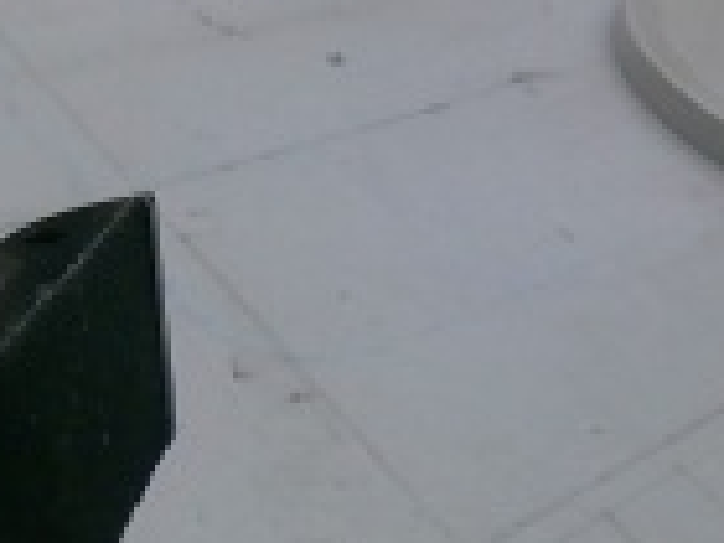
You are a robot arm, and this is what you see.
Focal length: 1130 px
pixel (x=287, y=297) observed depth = 24.3 cm.
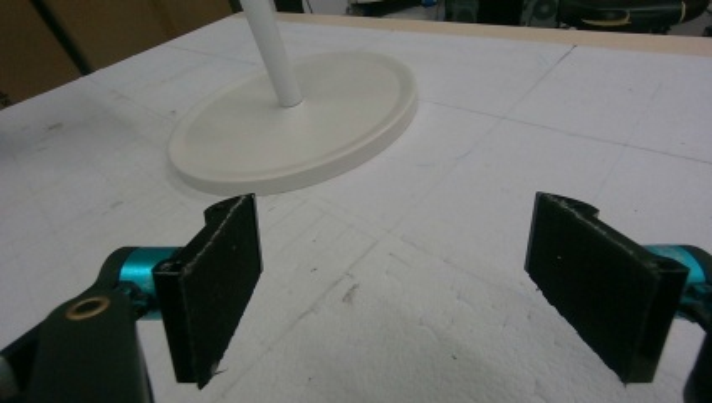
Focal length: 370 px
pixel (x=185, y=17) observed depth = 157.8 cm.
